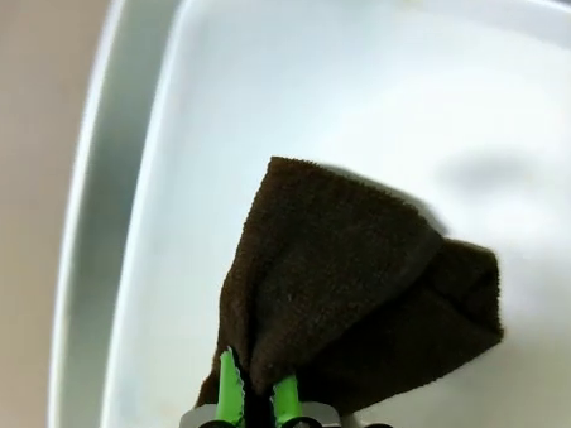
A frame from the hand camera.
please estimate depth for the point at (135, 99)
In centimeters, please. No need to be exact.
19
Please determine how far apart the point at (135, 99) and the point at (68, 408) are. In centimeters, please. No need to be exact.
15
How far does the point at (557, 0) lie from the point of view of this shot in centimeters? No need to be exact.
14
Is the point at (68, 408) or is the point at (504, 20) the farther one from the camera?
point at (68, 408)
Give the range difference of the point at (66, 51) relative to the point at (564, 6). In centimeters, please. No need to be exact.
8
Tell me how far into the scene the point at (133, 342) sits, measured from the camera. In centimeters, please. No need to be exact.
20
